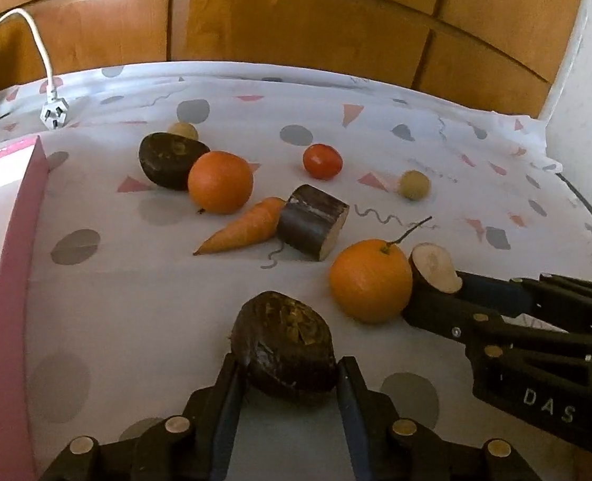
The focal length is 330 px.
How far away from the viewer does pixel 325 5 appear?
37.4 centimetres

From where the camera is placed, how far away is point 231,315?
139 mm

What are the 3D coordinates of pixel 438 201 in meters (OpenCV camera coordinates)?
(0.124, -0.037, 0.265)

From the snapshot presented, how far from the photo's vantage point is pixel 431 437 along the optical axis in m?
0.066

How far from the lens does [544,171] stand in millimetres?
462

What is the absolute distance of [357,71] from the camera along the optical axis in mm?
457

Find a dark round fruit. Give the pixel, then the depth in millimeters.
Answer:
(284, 346), 101 millimeters

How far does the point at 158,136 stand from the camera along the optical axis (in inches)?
7.84

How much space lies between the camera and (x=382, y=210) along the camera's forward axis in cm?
23.4

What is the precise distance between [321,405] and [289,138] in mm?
239

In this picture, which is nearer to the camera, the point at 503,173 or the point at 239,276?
the point at 239,276

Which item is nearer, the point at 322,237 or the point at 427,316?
the point at 427,316

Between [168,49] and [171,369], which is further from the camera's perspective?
[168,49]

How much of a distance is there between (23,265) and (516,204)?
1.439 ft

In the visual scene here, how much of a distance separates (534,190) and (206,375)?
47.4 centimetres

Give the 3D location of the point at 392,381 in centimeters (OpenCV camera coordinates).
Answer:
(4.3, 6.1, 12.8)

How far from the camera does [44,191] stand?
7.06 inches

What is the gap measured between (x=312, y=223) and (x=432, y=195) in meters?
0.159
